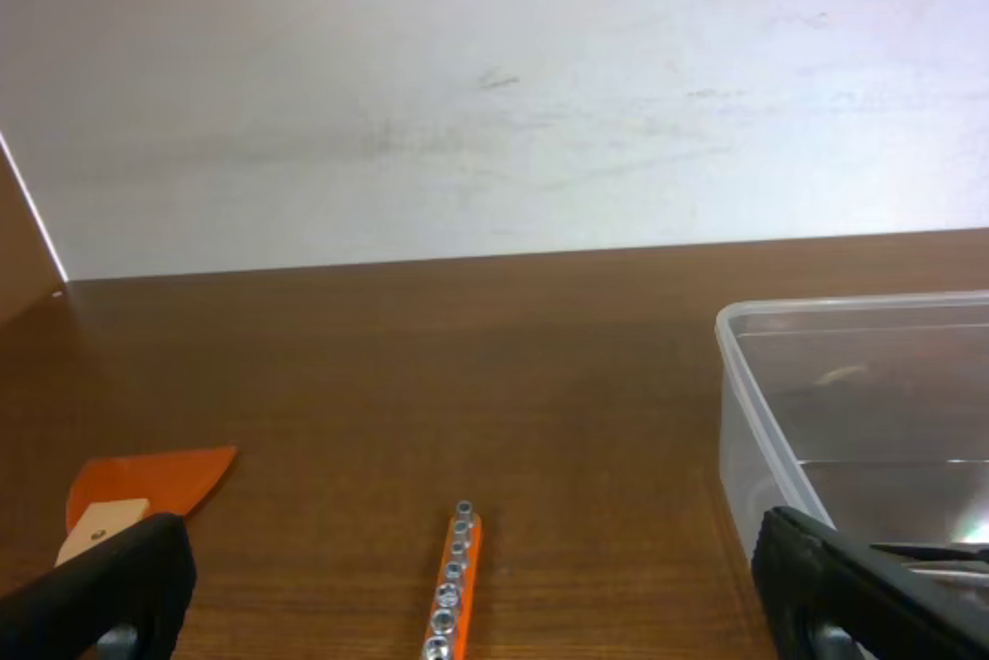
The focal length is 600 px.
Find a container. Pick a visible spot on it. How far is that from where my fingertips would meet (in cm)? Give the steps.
Where the fingertips would meet: pixel (472, 542), depth ≈ 9.5 cm
Container: pixel (892, 404), depth ≈ 31.5 cm
Forward = object depth − fingertip depth = 31.5 − 9.5 = 22.0 cm
Right of the fingertips ≈ 22.3 cm
Down from the fingertips ≈ 0.5 cm
Total distance = √(forward² + right² + down²) = √(22.0² + 22.3² + 0.5²) = 31.3 cm
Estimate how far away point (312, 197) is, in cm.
62.3
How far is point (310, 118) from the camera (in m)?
0.58
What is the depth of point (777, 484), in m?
0.20
